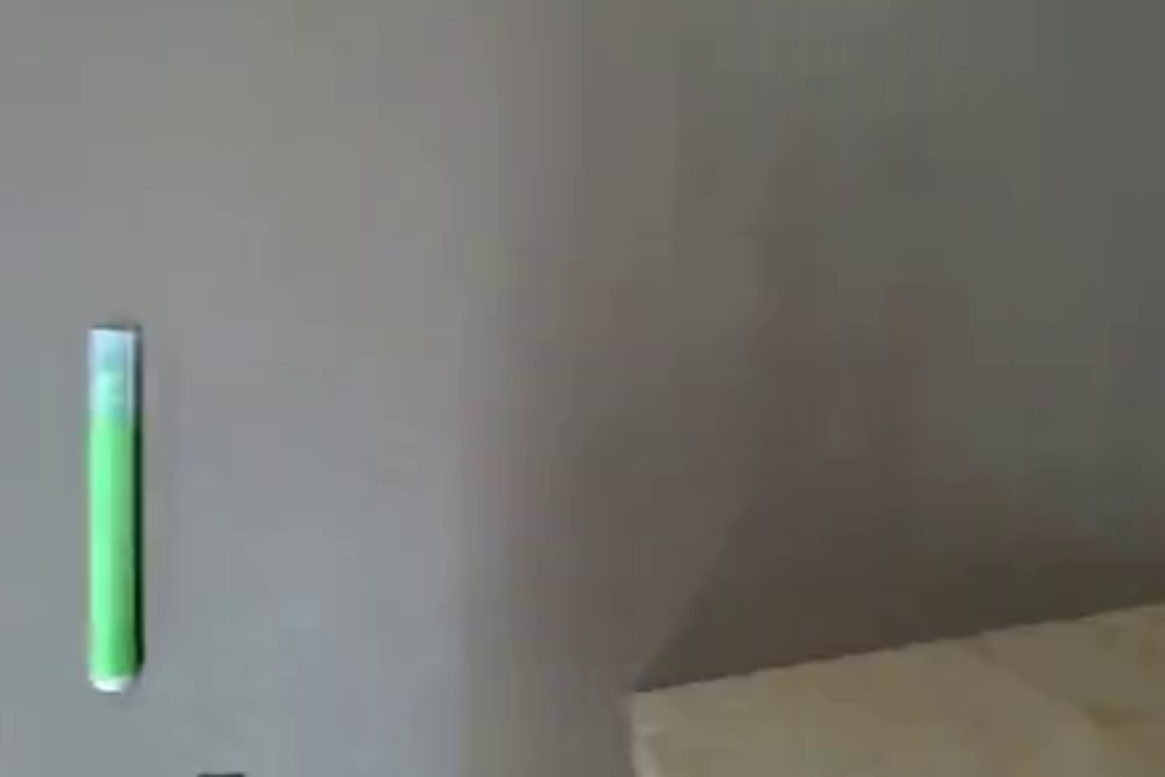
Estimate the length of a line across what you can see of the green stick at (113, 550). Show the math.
Real size ≈ 13.1 cm
Endpoints: (113, 329), (113, 691)
Size in the image = 691 - 329 = 362 px
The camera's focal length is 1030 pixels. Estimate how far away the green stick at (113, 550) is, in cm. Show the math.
Depth = focal length * real size / size in the image = 1030 * 13.1 / 362 = 37.3 cm
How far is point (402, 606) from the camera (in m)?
0.374
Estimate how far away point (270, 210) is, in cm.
35.9
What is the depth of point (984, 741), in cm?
29.8
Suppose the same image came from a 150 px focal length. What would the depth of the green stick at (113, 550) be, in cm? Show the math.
Depth = focal length * real size / size in the image = 150 * 13.1 / 362 = 5.4 cm
